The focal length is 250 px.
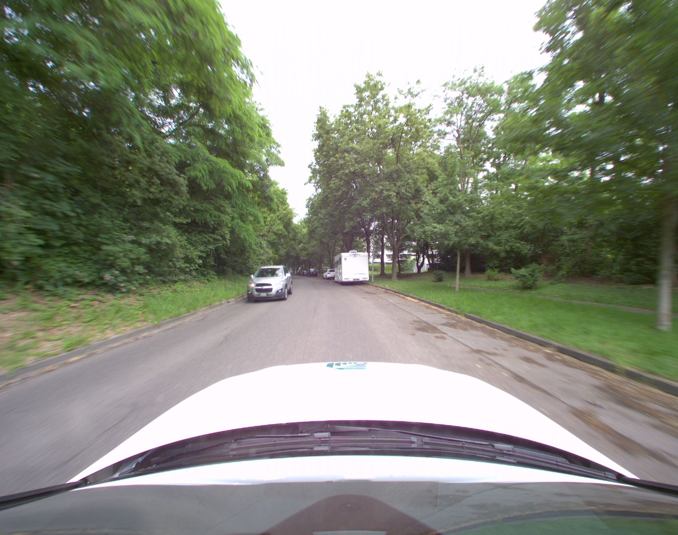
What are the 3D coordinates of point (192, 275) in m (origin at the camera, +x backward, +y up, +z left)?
(-12.38, -0.47, 7.39)

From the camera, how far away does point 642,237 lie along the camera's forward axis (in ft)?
37.0

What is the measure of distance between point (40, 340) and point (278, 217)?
31.6 meters

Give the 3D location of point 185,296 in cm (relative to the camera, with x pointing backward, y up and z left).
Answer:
(-948, -111, 591)

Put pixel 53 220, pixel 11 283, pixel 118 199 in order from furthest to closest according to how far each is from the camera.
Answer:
1. pixel 118 199
2. pixel 53 220
3. pixel 11 283

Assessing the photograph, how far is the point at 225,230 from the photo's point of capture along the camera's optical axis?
13.5 m

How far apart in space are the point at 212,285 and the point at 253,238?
372 cm

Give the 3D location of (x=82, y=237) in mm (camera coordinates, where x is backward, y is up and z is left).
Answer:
(-6953, 776, 7153)

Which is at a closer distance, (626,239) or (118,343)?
(118,343)

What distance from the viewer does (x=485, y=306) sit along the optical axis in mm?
7820

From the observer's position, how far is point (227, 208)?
13.9 m

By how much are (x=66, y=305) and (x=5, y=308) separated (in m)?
0.90

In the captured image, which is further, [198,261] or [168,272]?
[198,261]

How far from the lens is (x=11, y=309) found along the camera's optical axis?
16.8ft

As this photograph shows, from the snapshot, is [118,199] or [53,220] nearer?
[53,220]

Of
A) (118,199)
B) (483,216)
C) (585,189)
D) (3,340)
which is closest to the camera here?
(3,340)

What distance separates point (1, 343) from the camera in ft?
14.0

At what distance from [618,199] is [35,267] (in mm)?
13548

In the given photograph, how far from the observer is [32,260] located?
596 centimetres

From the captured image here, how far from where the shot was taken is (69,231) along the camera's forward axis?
6844mm

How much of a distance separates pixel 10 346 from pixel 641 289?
775 inches

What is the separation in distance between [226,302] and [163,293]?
2525 millimetres

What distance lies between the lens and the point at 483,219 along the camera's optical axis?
11.6m
